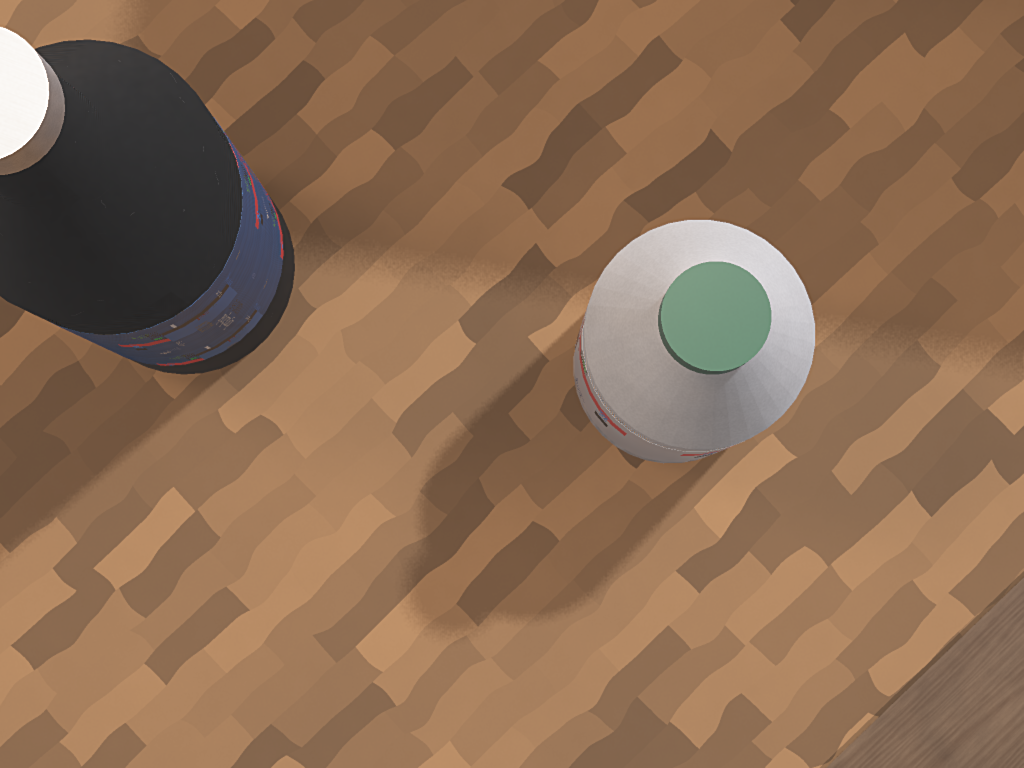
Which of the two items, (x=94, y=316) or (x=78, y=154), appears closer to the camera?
(x=78, y=154)

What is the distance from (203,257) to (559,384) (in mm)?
210

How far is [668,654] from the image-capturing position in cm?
76.1

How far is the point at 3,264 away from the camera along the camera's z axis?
56.5 cm

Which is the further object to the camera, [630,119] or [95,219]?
[630,119]

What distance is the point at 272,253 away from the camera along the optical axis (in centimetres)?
70.1

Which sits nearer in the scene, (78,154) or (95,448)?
(78,154)

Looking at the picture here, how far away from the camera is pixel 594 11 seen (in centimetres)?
77.7

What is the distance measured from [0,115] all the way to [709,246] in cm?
23.3

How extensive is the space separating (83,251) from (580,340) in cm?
18.6

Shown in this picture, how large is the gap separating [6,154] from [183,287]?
12.5 centimetres

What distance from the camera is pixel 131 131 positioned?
54.5cm

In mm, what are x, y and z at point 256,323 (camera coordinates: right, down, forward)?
(-85, -20, 728)

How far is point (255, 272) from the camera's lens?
2.210 ft

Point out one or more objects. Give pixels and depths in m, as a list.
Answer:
- bottle (692, 342): 0.595 m

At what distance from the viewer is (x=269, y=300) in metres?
0.725

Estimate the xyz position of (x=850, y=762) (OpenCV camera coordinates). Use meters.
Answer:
(0.215, 0.240, 1.397)

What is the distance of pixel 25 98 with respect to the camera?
47.1cm
